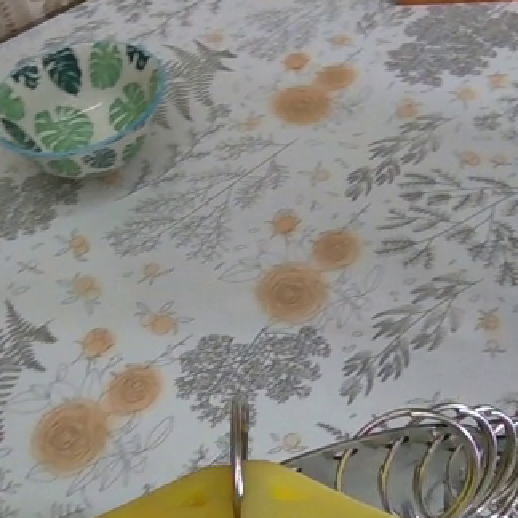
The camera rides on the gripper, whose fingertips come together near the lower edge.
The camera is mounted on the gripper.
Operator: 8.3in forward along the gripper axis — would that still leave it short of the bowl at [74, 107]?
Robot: yes
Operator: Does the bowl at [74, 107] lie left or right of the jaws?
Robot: left
